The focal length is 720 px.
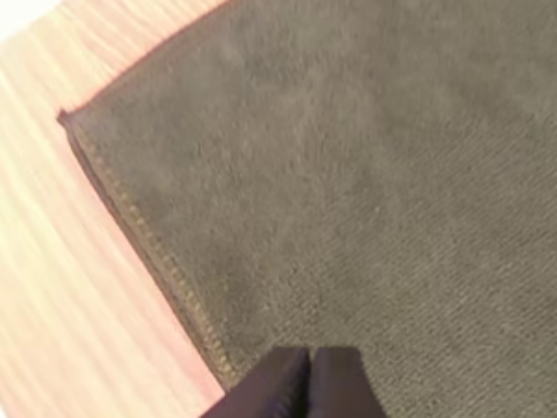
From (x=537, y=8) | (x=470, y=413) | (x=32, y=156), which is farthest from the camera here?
(x=32, y=156)

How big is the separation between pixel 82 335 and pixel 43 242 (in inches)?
1.60

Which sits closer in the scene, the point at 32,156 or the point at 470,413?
the point at 470,413

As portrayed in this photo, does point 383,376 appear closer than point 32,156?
Yes

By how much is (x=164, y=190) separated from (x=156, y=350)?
6.0 centimetres

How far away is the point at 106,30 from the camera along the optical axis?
1.030ft

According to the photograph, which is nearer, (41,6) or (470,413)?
(470,413)

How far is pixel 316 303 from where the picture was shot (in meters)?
0.26

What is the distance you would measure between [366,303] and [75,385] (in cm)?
11.0

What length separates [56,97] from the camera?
31.1cm

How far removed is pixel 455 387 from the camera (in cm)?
24.0

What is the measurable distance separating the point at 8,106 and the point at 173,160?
79mm

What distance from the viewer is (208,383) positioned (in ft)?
0.87

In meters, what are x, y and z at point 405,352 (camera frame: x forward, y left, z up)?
(0.247, -0.044, -0.050)

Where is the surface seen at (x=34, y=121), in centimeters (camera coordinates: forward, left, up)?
(31.0, 9.8, 3.6)

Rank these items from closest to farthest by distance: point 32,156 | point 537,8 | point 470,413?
point 470,413, point 537,8, point 32,156

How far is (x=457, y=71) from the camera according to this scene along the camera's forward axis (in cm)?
27.0

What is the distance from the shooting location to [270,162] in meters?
0.28

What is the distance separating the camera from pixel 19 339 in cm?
28.6

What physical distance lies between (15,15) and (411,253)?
7.80 inches

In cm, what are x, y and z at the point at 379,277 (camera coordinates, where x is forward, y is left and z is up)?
(25.6, -3.6, -2.5)

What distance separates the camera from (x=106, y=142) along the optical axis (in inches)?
11.68

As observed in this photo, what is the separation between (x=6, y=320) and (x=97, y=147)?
7.3 cm
